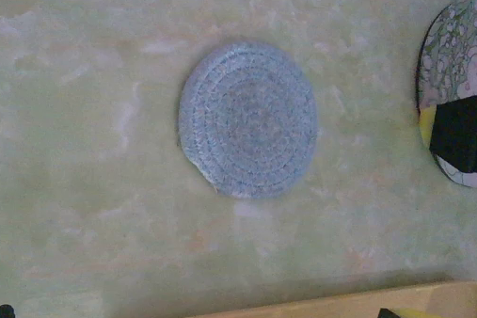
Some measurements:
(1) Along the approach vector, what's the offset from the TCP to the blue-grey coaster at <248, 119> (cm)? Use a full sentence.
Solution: Along where the gripper points, the separation between its tips and the blue-grey coaster at <248, 119> is 16.7 cm.
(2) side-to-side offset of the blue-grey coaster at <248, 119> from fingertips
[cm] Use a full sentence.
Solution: For the fingers to line up with the blue-grey coaster at <248, 119>, the hand should shift 3.5 cm right.
